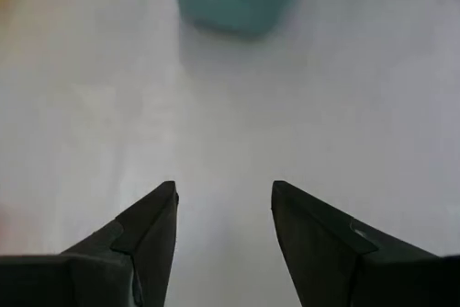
**Question:** teleop check: sideways distance from claw to the teal basket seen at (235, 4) in m?
**Answer:** 0.017 metres right.

**Question:** How far must the jaws travel forward to reach the level of the teal basket in m?
**Answer:** About 0.131 metres.

**Question:** In image space from the wrist cam, does the gripper go up or down toward the teal basket?
**Answer:** Up.

